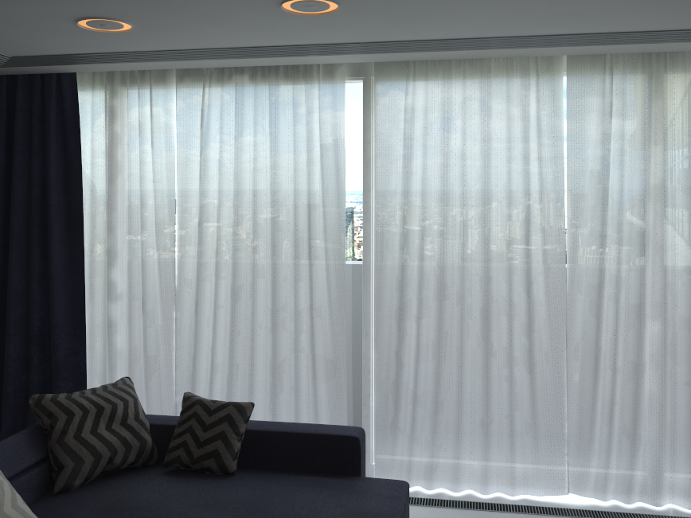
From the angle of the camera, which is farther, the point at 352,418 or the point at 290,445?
the point at 352,418

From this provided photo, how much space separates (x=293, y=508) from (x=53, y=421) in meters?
1.27

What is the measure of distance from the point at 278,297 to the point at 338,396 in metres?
0.71

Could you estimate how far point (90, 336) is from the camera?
465cm

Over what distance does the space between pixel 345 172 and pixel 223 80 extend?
3.20 ft

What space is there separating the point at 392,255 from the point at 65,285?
2.14m

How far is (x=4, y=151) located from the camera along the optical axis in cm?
459

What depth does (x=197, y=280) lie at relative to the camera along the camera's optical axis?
445 cm

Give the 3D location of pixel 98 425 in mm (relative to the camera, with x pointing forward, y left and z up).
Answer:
(3627, 1249, -837)

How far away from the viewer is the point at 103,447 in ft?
11.7

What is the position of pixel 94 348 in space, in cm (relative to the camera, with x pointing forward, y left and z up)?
(466, 165, -59)

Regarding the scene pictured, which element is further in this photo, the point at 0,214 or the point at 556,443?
the point at 0,214

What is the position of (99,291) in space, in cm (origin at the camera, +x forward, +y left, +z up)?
(465, 162, -21)

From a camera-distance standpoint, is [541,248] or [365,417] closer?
[541,248]

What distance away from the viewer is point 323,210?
431 centimetres

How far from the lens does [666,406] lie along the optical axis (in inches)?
158

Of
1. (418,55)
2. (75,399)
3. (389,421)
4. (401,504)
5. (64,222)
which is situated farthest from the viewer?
(64,222)

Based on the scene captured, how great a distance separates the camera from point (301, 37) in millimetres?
3496

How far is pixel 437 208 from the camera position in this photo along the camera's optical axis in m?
4.18

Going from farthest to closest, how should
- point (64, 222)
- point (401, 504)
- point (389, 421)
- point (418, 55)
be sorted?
point (64, 222) → point (389, 421) → point (418, 55) → point (401, 504)

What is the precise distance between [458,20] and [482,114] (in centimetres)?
94

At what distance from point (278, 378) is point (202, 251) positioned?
920 mm

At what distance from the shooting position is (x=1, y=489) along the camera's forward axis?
286cm
